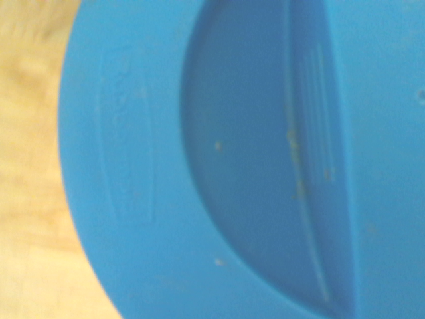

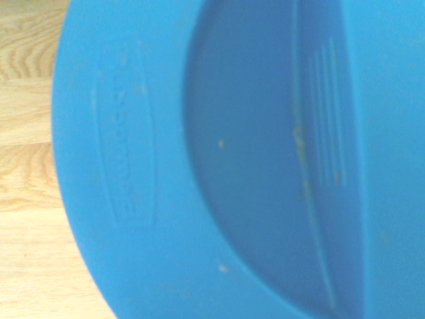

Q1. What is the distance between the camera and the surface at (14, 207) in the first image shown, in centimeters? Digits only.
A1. 31.4

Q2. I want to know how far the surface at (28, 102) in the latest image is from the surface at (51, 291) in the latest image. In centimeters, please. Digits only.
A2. 14.5

